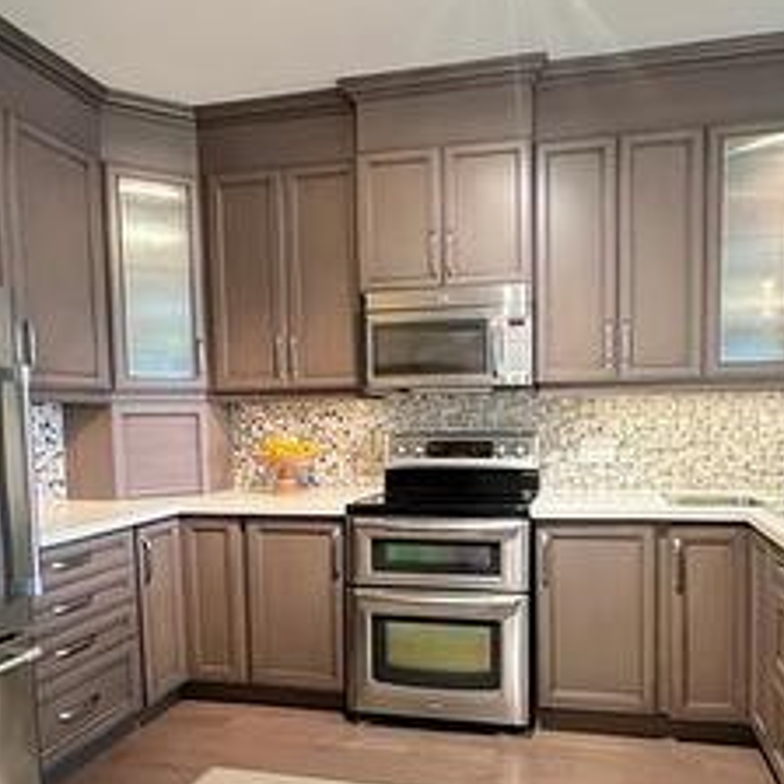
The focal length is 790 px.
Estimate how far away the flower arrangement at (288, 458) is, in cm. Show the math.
Edge pixels: (282, 431), (282, 492)
Real size ~ 30.8 cm
Size in pixels = 492 - 431 = 61 px
Distance = focal length * real size / size in pixels = 790 * 30.8 / 61 = 398.9 cm
